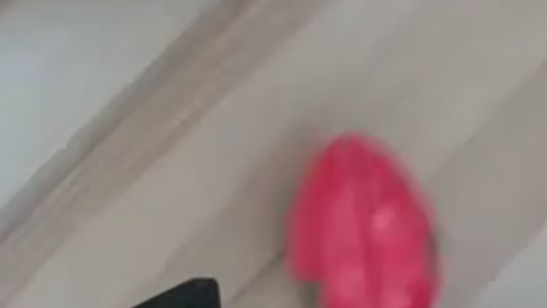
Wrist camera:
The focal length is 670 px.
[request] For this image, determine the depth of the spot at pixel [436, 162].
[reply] 23.4 centimeters
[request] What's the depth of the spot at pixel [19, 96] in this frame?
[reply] 21.4 centimeters
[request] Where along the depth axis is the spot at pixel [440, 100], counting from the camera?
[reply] 23.3 centimeters
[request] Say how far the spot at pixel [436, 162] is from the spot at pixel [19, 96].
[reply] 13.4 centimeters
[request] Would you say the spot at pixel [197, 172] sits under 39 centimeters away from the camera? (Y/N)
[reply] Y
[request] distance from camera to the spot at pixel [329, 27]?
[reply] 22.5 centimeters
